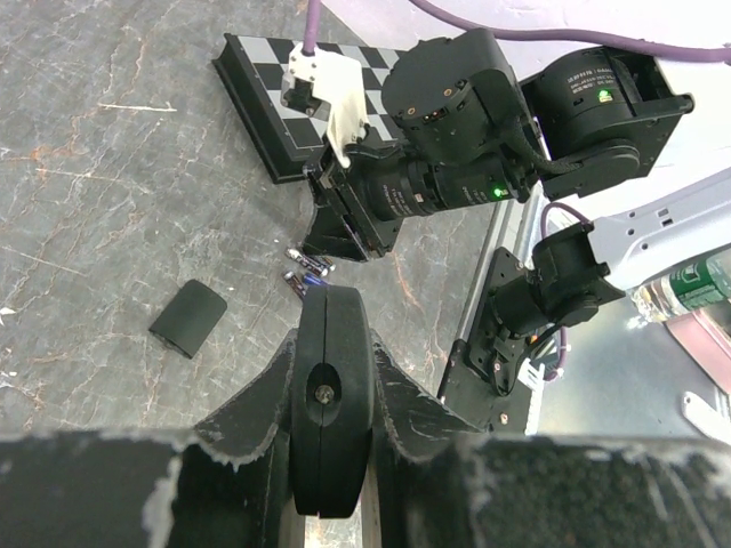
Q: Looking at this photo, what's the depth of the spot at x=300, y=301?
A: Around 44.9 centimeters.
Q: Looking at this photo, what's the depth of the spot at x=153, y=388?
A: Around 34.3 centimeters.
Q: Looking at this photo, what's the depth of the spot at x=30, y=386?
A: Around 30.0 centimeters.
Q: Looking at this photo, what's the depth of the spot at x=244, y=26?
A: Around 57.2 centimeters.
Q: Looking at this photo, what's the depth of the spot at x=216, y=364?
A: Around 37.8 centimeters.
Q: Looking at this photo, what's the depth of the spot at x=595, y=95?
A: Around 30.0 centimeters.
